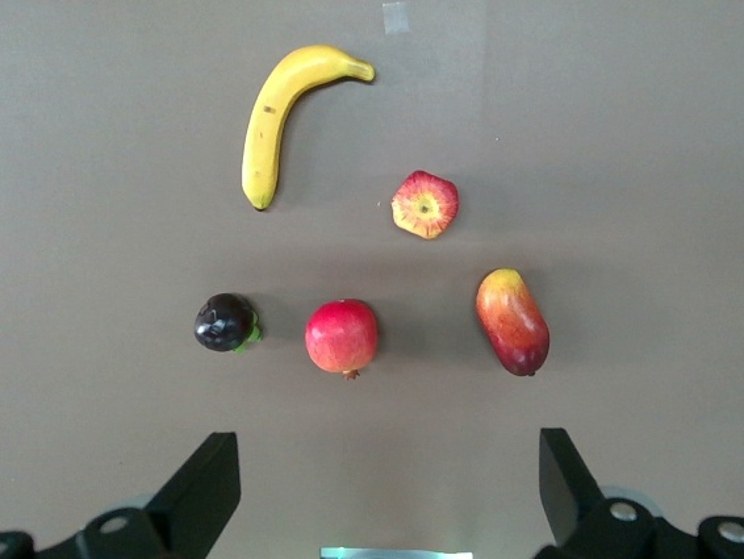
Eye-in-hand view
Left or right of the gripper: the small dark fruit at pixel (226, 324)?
left
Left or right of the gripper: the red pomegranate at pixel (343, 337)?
left
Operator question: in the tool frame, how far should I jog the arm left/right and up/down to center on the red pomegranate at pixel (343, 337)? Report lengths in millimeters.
74 left, 60 down
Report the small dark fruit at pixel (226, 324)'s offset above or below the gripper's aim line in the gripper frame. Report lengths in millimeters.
51 down
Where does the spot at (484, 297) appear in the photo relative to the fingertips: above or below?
above
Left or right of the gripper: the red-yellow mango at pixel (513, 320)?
right
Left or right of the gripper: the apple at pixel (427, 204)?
right
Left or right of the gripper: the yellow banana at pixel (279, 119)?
left
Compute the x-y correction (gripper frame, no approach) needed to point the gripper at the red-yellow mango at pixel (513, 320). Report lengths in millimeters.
100 right, 42 down
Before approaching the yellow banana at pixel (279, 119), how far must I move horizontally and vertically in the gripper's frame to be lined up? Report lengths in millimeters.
136 left, 161 up
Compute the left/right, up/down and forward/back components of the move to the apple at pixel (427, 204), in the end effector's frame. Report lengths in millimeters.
13 right, 76 up, 341 forward
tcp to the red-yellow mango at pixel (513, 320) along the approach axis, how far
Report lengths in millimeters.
357
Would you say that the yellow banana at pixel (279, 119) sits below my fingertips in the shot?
no
